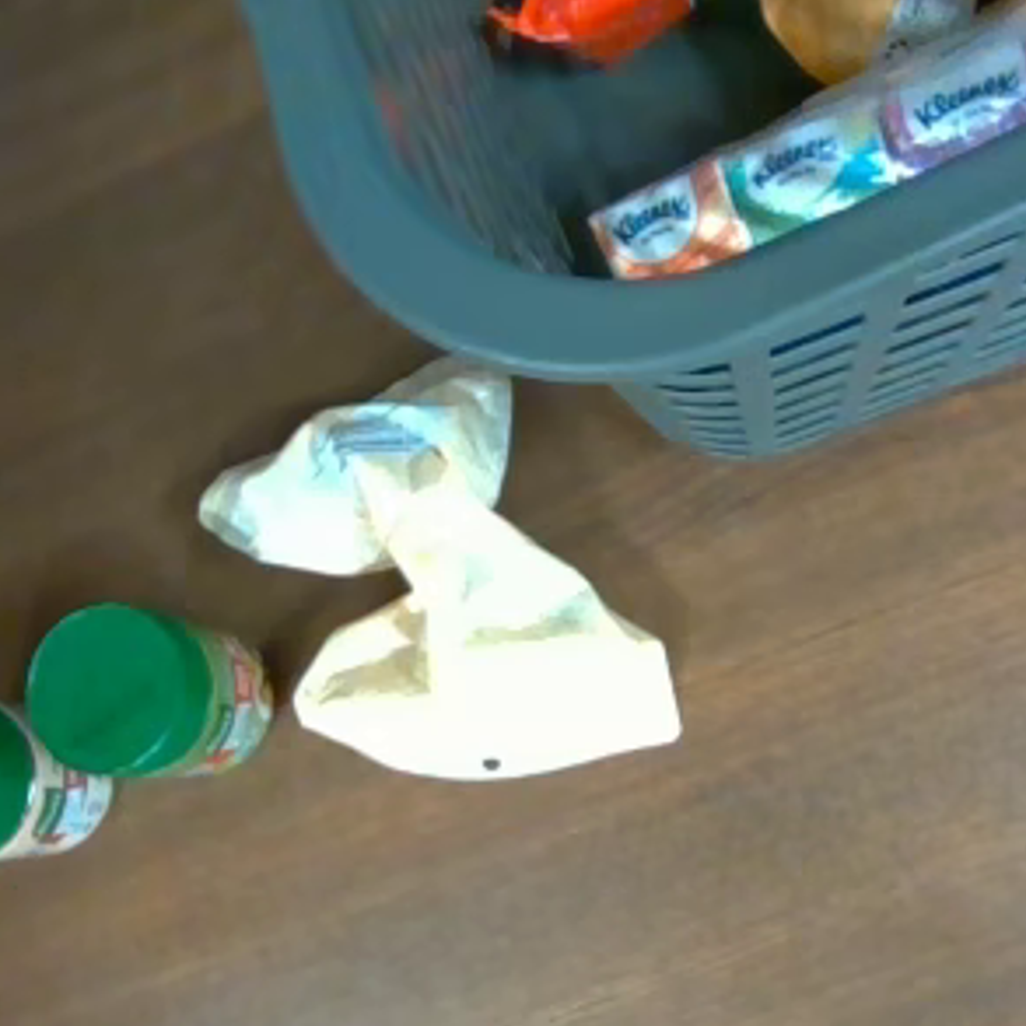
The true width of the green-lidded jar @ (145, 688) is 0.062 m.
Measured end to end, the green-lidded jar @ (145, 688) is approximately 0.096 m.
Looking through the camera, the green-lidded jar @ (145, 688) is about 0.428 m away.
